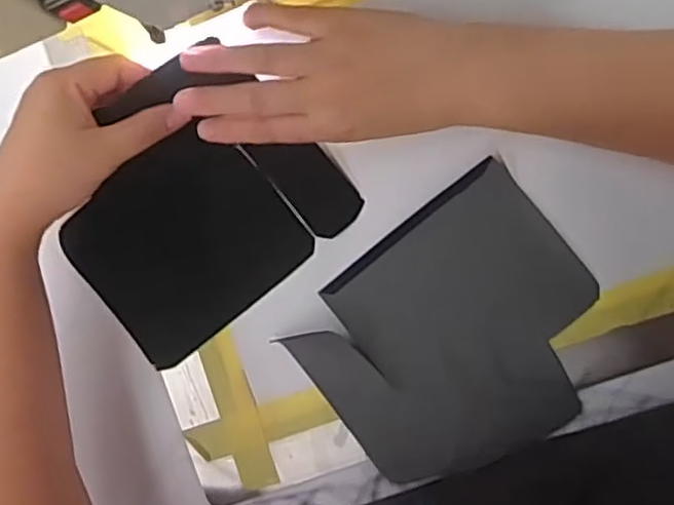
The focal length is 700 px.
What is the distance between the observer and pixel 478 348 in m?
0.418

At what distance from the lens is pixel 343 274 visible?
1.412ft

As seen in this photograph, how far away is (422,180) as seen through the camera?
423mm

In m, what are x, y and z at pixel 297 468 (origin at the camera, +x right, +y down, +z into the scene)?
(-0.024, 0.134, 0.431)

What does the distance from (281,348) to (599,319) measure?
0.192 m

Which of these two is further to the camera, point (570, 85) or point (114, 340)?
point (114, 340)

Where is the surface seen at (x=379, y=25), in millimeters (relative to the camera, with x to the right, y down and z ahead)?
(22, -120, 367)

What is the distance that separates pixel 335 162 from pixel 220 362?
0.478 feet

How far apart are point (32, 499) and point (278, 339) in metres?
0.161

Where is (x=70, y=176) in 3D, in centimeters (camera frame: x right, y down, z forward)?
(-14.8, -4.2, 38.6)

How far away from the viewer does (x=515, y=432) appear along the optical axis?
0.411 metres

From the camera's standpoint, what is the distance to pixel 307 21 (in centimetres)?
36.3

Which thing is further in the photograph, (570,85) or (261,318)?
(261,318)

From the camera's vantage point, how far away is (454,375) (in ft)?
1.368

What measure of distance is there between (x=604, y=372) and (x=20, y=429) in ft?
1.084

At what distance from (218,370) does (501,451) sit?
18.0 centimetres

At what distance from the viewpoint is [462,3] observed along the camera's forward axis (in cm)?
44.3

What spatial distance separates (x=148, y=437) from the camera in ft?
1.472

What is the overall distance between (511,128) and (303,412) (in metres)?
0.212

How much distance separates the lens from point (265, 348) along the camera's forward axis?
1.435 feet
